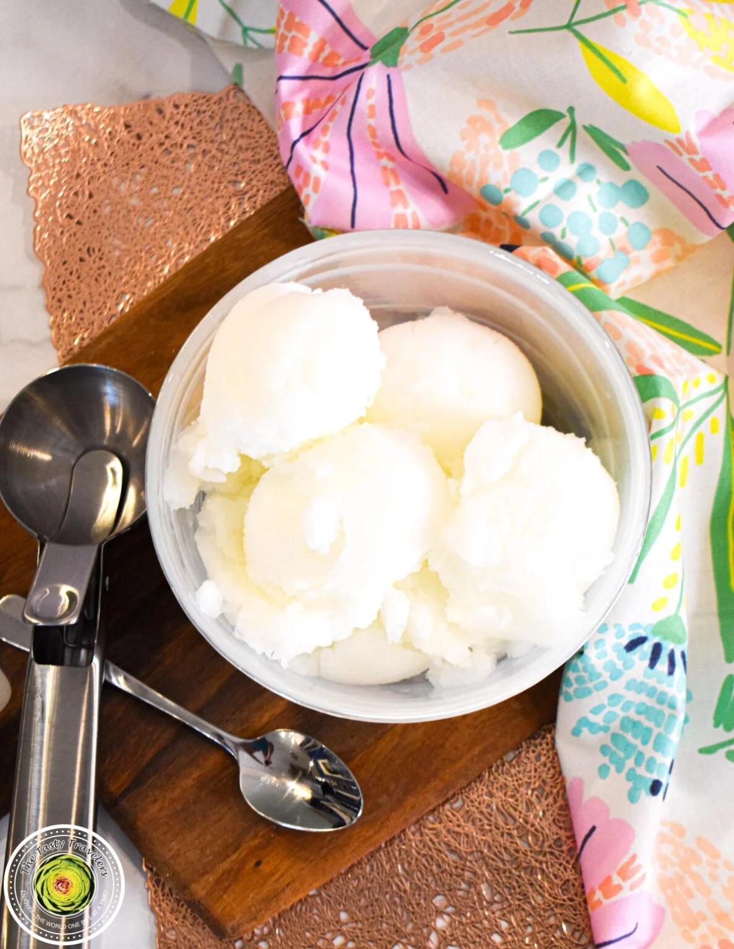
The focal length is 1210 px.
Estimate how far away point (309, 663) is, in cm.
37.7
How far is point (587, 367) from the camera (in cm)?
38.4
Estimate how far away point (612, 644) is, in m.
0.39
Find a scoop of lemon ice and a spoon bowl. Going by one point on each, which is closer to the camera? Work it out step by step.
Scoop of lemon ice: pixel (526, 534), depth ≈ 34.2 cm
Spoon bowl: pixel (296, 782), depth ≈ 39.3 cm
Comparison: 34.2 < 39.3
Answer: scoop of lemon ice
